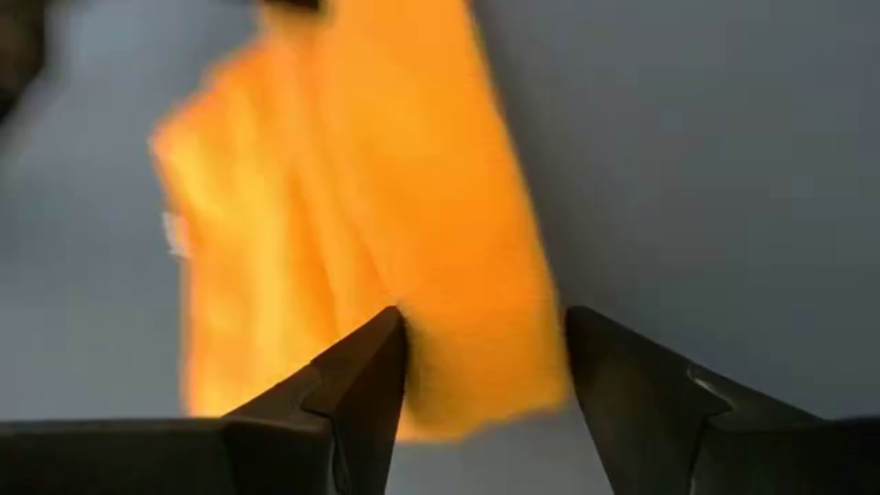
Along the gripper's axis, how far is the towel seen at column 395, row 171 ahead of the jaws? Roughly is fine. That'd be 1 inch.
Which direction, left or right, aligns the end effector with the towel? Left, I think.
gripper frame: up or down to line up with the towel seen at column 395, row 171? Move up.
